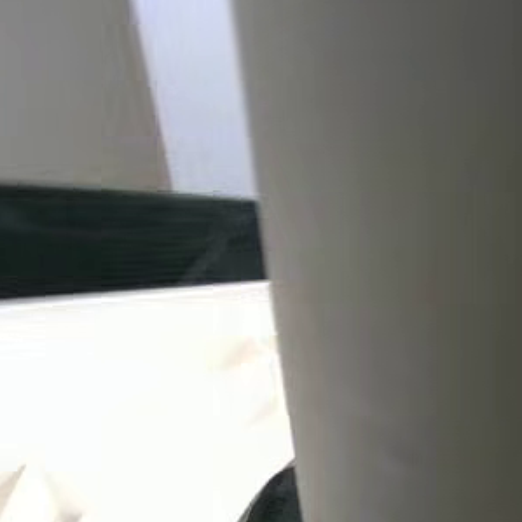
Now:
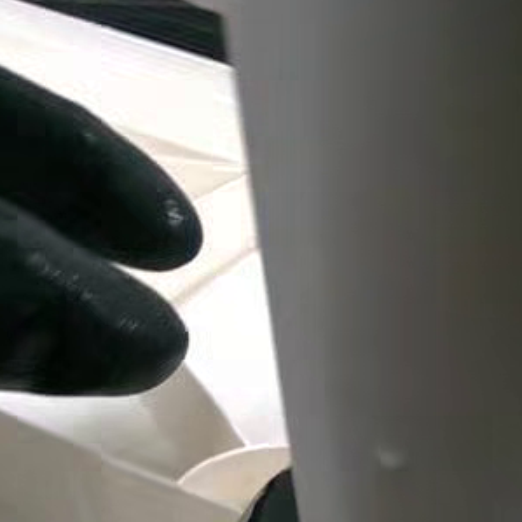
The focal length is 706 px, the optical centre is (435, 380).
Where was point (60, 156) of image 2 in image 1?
out of view
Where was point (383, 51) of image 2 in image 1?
out of view
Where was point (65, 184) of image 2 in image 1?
out of view
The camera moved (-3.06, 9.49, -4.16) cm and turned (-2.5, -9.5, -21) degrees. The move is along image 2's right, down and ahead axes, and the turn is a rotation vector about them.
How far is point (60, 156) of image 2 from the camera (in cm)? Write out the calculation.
In image 1: out of view, so can't triangulate
Depth by eye ≈ 13.9 cm
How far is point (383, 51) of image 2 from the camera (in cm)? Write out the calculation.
In image 1: out of view, so can't triangulate
Depth by eye ≈ 4.4 cm
